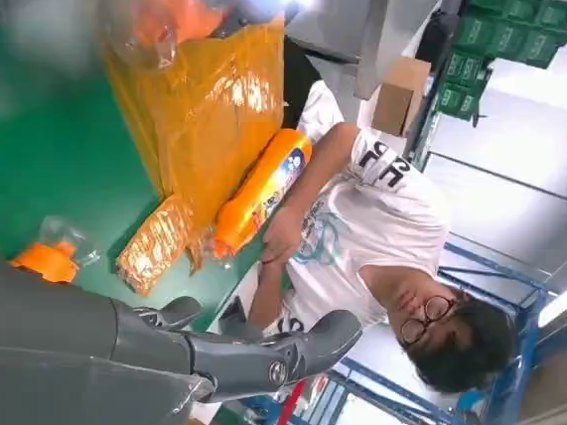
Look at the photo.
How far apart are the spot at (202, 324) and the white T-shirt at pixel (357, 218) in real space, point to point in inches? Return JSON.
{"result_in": 18.1}
